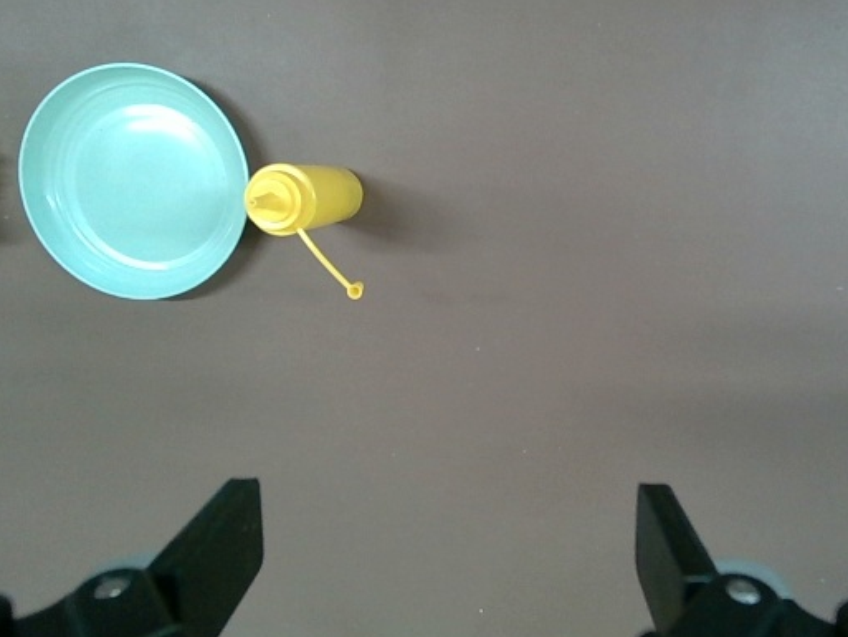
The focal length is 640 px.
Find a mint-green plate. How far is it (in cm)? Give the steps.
Position in the image: (134, 177)
Edge pixels: (133, 63), (133, 298)
Size in the image = 298 - 63 = 235 px
True size ≈ 19.9 cm
Distance from the camera = focal length * true size / size in the image = 640 * 19.9 / 235 = 54.2 cm
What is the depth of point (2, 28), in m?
0.547
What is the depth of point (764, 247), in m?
0.553
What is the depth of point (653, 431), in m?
0.582
